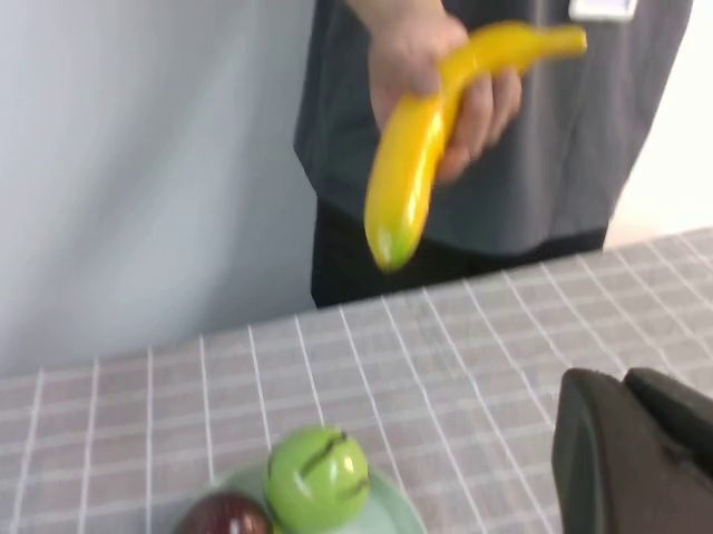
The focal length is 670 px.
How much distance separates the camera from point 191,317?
1048mm

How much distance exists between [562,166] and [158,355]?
46.5 cm

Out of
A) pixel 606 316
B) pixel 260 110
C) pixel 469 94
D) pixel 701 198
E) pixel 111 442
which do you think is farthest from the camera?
pixel 701 198

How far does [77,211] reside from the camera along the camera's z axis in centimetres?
88.5

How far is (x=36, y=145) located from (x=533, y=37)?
2.120 feet

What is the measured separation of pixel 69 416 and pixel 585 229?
0.584m

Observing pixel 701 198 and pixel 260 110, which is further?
pixel 701 198

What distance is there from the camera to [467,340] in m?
0.689

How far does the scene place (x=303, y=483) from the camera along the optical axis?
1.537ft

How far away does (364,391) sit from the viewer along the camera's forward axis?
63.4cm

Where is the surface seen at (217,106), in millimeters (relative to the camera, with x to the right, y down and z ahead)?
(-169, -221, 849)

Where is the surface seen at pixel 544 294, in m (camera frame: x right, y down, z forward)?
(0.212, 0.013, 0.750)

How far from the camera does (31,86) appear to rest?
773mm

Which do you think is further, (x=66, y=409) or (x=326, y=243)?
(x=326, y=243)

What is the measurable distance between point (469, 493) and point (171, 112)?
57.6 cm

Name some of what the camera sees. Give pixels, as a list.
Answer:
- banana (414, 167)

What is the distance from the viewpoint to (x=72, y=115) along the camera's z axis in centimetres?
80.7

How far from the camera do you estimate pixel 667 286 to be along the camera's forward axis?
761 mm
